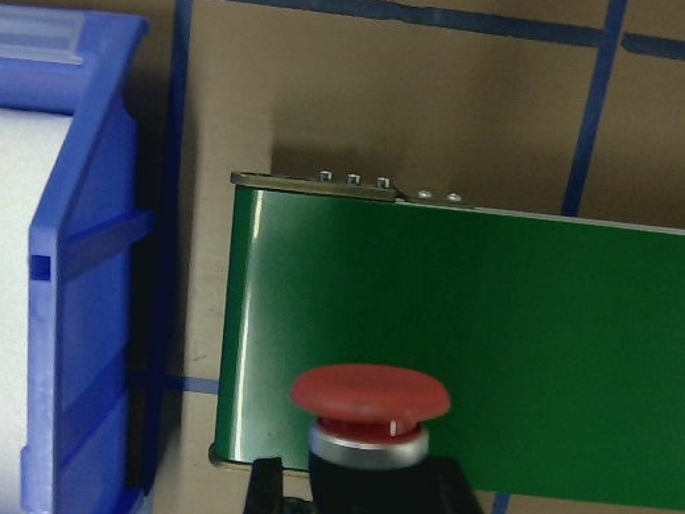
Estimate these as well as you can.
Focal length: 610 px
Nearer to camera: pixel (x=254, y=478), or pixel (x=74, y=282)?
Pixel (x=254, y=478).

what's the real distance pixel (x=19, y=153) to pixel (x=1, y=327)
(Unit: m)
0.10 m.

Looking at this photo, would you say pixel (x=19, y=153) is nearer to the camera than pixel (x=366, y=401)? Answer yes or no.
No.

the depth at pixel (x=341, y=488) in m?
0.16 m.

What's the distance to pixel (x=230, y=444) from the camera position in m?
0.32 m.

